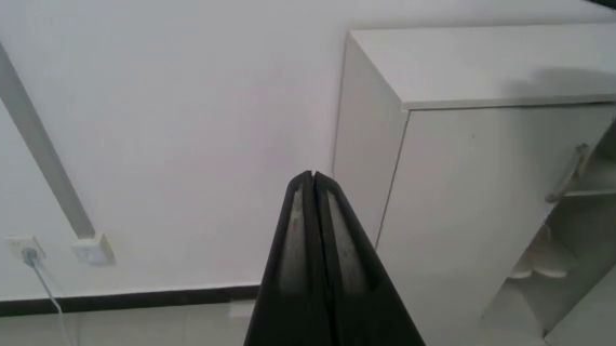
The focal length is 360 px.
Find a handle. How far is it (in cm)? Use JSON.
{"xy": [581, 151], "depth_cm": 41.3}
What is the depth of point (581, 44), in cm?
49.6
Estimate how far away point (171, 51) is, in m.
0.577
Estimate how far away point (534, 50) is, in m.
0.475
